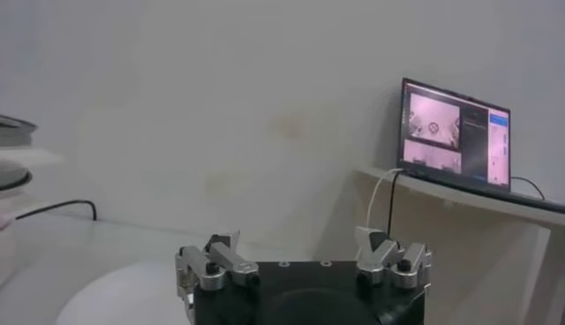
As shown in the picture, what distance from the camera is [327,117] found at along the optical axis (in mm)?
758

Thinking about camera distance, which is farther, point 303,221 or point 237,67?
point 303,221

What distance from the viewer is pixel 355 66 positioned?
0.755 meters

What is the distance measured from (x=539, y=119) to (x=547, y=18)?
0.296 meters

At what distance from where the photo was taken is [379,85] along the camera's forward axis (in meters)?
0.775

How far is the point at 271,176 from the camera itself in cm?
74.8

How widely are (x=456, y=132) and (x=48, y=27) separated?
1.015 meters

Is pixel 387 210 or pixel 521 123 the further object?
pixel 521 123

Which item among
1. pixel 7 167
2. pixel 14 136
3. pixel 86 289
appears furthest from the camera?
pixel 86 289

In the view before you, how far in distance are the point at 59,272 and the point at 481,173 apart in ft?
3.130

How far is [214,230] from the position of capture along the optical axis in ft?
2.416

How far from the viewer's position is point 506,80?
2.824 ft

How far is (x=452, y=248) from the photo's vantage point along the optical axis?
31.45 inches

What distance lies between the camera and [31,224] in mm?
590

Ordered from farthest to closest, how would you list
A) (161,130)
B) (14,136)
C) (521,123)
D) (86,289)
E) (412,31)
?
(521,123) → (412,31) → (161,130) → (86,289) → (14,136)

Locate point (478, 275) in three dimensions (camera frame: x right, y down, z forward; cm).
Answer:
(54.3, 30.0, 80.9)

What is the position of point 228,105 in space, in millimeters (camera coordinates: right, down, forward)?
(-137, -152, 706)

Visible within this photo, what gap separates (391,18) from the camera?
757 mm

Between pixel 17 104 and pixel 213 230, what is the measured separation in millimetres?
514

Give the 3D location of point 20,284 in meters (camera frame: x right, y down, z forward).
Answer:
(-0.374, 0.165, 0.408)

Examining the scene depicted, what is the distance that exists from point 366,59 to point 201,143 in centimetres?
47.6

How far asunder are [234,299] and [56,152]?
71.3 centimetres

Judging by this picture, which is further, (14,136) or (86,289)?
(86,289)
